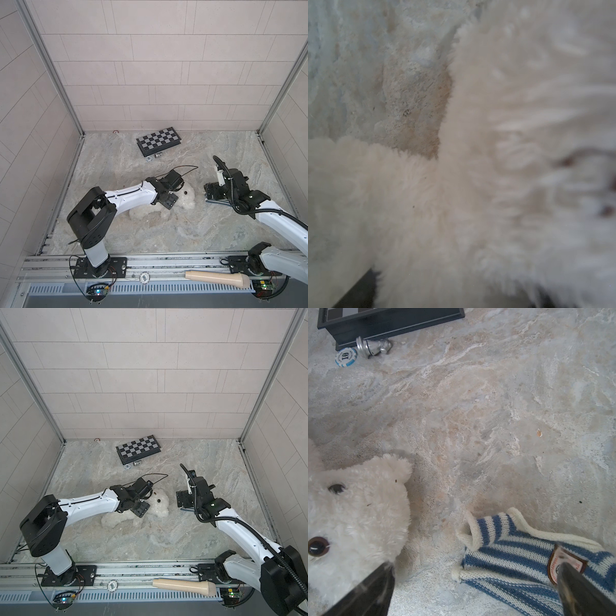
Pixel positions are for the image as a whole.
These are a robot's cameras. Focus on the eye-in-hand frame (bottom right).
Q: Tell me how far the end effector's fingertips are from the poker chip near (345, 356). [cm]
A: Approx. 40.8 centimeters
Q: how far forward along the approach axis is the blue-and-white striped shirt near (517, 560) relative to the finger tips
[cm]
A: Approx. 7.0 centimeters
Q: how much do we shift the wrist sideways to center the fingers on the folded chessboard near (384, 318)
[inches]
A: Left: 5.8 inches
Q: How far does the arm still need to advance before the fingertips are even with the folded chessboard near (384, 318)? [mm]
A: Approx. 323 millimeters
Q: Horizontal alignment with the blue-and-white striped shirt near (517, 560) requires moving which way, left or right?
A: Right
